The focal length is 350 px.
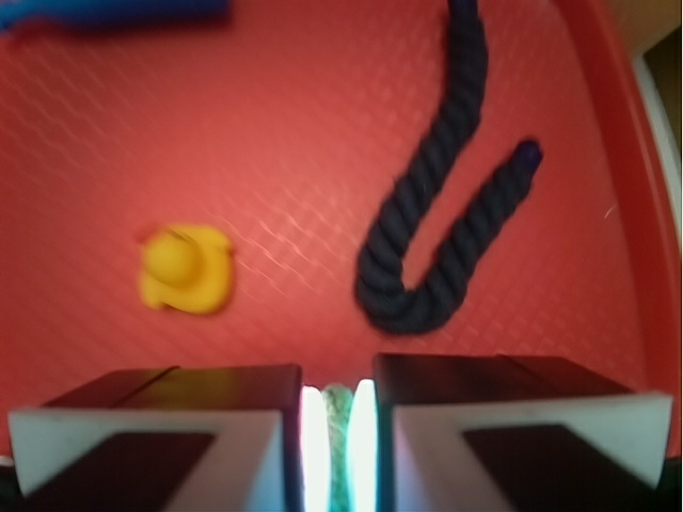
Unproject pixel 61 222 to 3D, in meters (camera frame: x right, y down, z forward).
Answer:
(-0.104, -0.015, 0.133)

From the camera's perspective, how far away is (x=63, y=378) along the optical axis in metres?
0.13

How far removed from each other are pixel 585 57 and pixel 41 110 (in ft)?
0.82

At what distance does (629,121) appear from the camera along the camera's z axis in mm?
146

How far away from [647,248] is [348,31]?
0.17 m

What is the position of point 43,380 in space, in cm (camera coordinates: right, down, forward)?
(-10.9, 4.6, 12.8)

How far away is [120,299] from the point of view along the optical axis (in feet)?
0.44

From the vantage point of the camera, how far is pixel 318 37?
150 millimetres

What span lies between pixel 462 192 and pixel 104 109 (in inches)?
6.04

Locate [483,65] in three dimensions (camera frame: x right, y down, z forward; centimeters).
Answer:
(6.8, -8.3, 14.4)

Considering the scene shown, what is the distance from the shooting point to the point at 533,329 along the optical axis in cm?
14.7

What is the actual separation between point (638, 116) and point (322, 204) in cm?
14.9

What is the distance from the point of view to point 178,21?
145 millimetres

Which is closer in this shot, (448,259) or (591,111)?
(448,259)

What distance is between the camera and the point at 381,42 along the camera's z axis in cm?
15.2

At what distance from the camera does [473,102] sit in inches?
5.55

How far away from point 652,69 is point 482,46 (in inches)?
4.72

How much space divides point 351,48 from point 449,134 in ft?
0.19

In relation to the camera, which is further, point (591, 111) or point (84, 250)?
point (591, 111)

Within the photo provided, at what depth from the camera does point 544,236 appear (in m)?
0.15
